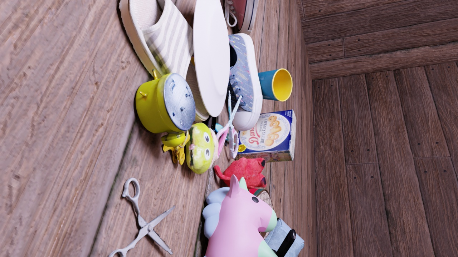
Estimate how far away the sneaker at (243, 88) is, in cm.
77.3
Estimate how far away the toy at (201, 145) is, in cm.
59.5
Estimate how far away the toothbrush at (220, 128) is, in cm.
75.1
